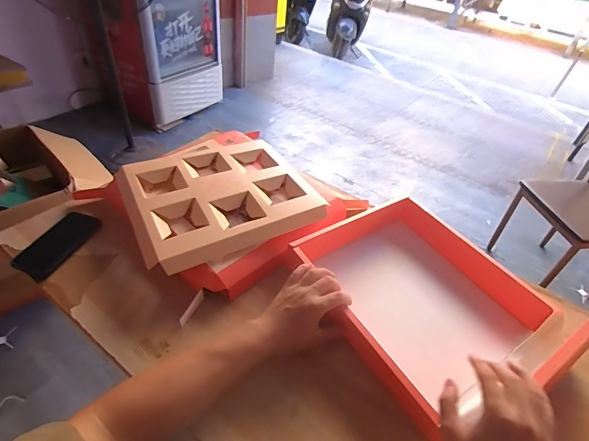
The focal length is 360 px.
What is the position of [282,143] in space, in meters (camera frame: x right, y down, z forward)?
(-0.089, -0.551, 2.613)

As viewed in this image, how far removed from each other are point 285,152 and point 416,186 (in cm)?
90.6

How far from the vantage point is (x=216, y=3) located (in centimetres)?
239.6

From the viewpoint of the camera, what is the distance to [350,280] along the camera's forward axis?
72.0 cm

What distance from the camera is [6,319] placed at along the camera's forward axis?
1374 millimetres

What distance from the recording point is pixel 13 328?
1.358 meters

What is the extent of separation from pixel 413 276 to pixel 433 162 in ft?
7.122

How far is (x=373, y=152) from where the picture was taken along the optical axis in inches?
105.28

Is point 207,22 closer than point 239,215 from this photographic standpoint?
No

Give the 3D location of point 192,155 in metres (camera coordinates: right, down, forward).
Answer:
(-0.245, -0.157, 0.871)

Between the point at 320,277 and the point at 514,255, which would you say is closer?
the point at 320,277

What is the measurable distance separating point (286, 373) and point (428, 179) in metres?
2.183

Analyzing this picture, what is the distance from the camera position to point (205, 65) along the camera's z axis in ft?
8.608

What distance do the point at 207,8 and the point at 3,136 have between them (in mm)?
1519

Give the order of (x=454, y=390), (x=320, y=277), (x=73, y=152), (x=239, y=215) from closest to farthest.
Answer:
(x=454, y=390) < (x=320, y=277) < (x=239, y=215) < (x=73, y=152)

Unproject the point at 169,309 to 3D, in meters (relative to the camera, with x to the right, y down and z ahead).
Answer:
(-0.218, 0.156, 0.634)

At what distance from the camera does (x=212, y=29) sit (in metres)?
2.469

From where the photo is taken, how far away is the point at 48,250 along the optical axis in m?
0.680

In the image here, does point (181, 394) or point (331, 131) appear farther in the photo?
point (331, 131)

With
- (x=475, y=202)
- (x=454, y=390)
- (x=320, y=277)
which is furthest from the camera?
(x=475, y=202)

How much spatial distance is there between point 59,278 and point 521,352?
814 millimetres

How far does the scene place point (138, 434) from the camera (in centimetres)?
44.1

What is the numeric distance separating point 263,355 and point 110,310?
11.42 inches
